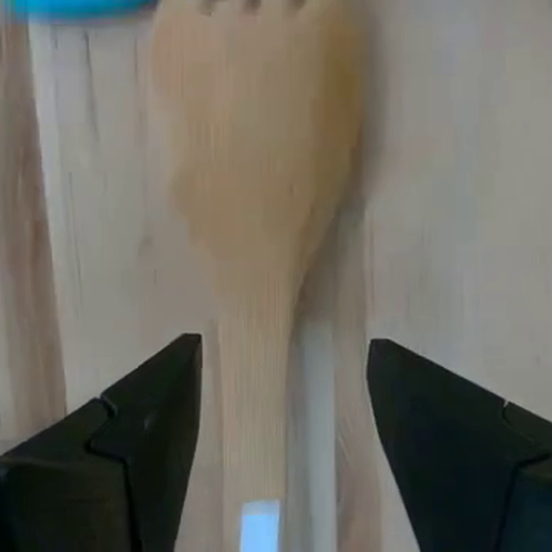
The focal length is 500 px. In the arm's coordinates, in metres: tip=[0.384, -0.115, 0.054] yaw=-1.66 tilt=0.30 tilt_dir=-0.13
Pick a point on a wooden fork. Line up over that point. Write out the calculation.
Wooden fork: at (259, 230)
Going straight down, the gripper lands at: (273, 338)
Error right in the picture ≈ -0.005 m
Error up in the picture ≈ 0.032 m
Picture right, in the arm's axes = (cos(yaw), sin(yaw)) = (cos(-1.66), sin(-1.66)) = (-0.089, -0.996)
Picture up, in the arm's axes = (-sin(yaw), cos(yaw)) = (0.996, -0.089)
Move = error right · picture right + error up · picture up = -0.005 · (-0.089, -0.996) + 0.032 · (0.996, -0.089) = (0.032, 0.002) m
New position = tip + move = (0.384, -0.115) + (0.032, 0.002) = (0.416, -0.113) m
Distance to move = √(0.032² + 0.002²) = 0.032 m
Already lined up (within 0.02 m)? 0.032 ≥ 0.02, so no
